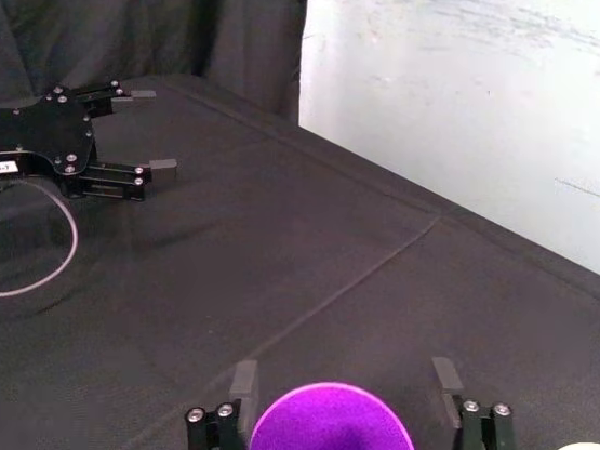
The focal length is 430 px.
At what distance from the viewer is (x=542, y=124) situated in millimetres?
622

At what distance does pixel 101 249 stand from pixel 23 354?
115 millimetres

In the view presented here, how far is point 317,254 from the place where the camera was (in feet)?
1.303

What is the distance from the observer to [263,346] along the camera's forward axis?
1.020 feet

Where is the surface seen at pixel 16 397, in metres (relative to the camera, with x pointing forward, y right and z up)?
(0.272, -0.180, -0.110)

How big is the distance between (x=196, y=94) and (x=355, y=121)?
0.349 m

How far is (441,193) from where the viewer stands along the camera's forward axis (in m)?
0.804

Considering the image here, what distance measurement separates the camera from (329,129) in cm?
98.0

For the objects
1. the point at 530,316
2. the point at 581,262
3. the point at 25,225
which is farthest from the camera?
the point at 581,262

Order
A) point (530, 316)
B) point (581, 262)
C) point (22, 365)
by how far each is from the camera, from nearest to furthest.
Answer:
point (22, 365), point (530, 316), point (581, 262)

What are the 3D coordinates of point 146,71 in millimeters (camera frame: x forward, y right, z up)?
(777, -274, 274)

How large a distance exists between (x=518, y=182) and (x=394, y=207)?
33.6cm

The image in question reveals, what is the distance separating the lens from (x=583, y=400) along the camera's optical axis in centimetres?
28.1

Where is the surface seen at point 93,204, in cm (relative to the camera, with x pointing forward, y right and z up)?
(44.5, -21.2, 2.0)

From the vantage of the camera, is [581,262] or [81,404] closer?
[81,404]

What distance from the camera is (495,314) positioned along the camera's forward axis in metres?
0.343

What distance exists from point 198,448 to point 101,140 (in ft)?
1.688

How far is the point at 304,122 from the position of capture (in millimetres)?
1032

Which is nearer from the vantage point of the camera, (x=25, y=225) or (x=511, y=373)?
(x=511, y=373)

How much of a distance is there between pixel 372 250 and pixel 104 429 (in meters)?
0.259

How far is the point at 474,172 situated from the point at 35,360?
684mm

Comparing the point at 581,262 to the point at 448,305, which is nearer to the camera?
the point at 448,305

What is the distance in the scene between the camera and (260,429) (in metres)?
0.182
